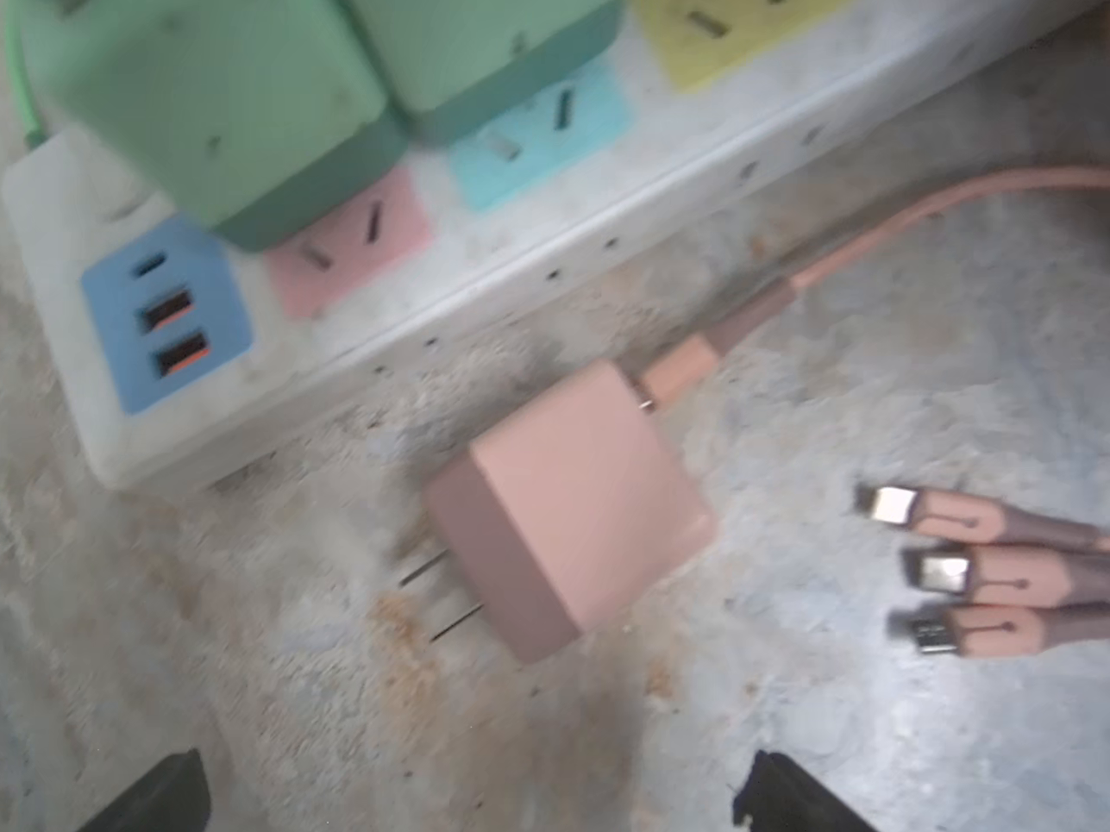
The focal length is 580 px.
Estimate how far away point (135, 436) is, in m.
0.13
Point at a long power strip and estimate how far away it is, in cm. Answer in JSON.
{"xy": [725, 89], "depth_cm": 10.5}
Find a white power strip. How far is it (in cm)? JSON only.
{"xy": [950, 10], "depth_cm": 9.8}
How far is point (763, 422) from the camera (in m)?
0.13
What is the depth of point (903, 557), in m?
0.12
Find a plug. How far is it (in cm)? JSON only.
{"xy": [570, 513], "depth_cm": 11.1}
